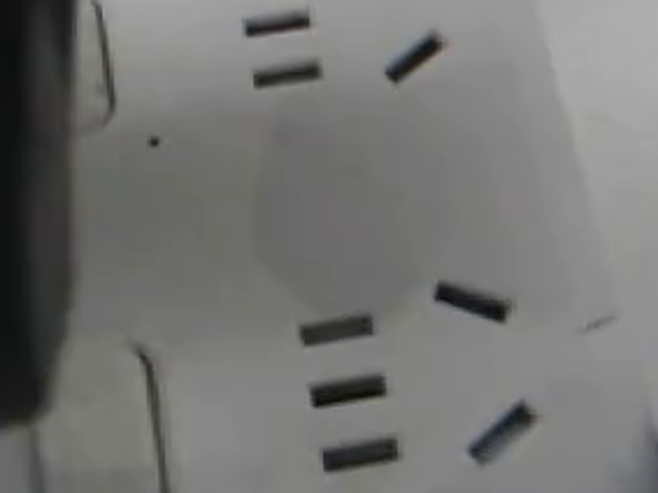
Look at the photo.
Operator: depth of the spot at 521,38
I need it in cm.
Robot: 12.2 centimetres, roughly.
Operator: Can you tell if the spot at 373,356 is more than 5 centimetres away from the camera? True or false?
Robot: true
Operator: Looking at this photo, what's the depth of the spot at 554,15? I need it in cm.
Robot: The spot at 554,15 sits about 15.7 centimetres away.
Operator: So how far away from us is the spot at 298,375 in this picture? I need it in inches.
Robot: It's about 4.4 inches away.
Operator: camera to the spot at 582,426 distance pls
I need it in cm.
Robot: I'd say 11.2 centimetres.
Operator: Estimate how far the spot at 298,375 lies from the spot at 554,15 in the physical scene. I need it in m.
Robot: The distance is about 0.072 metres.
